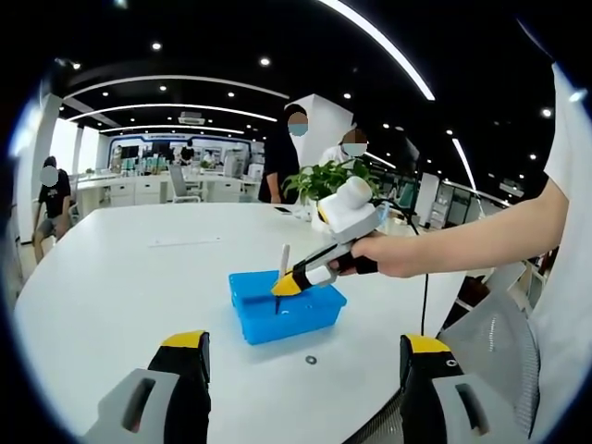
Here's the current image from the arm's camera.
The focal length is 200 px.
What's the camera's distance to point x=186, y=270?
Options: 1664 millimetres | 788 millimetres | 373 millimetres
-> 373 millimetres
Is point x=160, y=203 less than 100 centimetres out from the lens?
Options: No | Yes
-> No
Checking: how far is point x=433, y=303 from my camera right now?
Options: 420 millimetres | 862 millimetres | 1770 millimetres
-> 420 millimetres
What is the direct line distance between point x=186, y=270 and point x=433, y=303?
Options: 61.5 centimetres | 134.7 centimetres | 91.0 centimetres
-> 61.5 centimetres
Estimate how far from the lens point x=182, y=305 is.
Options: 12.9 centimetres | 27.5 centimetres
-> 27.5 centimetres
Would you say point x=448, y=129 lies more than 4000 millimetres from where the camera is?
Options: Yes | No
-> No
